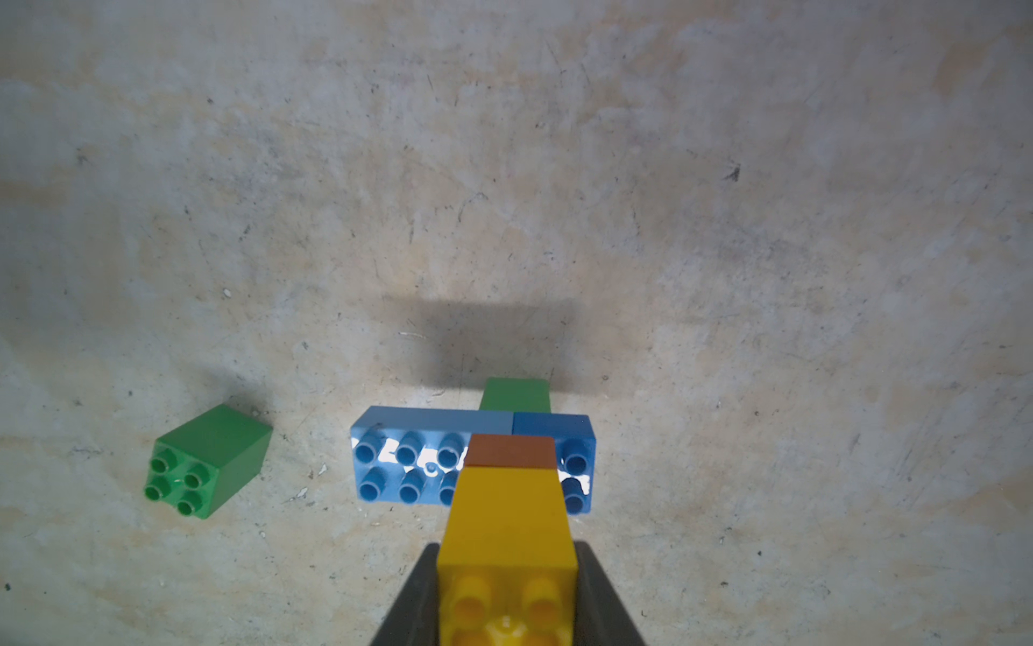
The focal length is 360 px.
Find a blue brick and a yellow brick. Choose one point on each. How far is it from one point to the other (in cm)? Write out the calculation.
Blue brick: at (403, 467), depth ≈ 14.0 cm
Yellow brick: at (507, 561), depth ≈ 8.0 cm
Offset in the image plane ≈ 4.1 cm
Depth offset = 14.0 - 8.0 = 6.0 cm
Straight-line distance = √(offset in the image plane² + depth offset²) = √(4.1² + 6.0²) = 7.3 cm
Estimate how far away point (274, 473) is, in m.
0.221
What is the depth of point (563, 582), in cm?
8.0
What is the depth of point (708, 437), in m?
0.197
